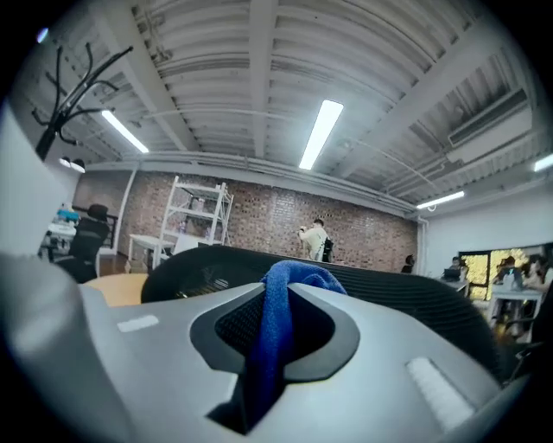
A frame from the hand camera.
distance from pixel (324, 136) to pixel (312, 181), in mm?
1363 millimetres

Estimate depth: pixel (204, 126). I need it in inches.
76.7 inches

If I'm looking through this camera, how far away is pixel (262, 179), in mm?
2757 millimetres

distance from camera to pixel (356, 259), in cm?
265.5 centimetres

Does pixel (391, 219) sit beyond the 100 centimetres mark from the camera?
Yes

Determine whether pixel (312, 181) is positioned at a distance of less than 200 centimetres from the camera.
No

